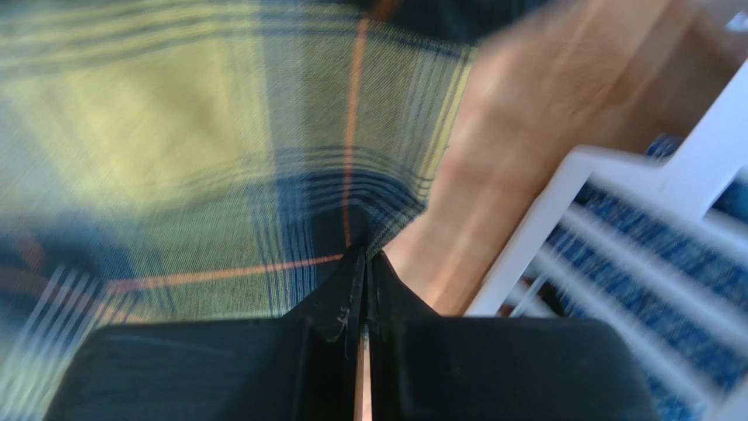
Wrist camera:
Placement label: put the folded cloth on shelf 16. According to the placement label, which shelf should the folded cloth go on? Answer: Shelf 16
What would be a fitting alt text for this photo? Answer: A gripper's dark fingers meet the edge of a yellow, green and blue plaid cloth beside a white slatted basket.
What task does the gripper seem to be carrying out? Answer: It seems to be handling a plaid cloth next to a white basket.
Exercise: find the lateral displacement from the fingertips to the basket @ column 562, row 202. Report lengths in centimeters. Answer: right: 8.1
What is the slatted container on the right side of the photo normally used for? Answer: Holding or storing items
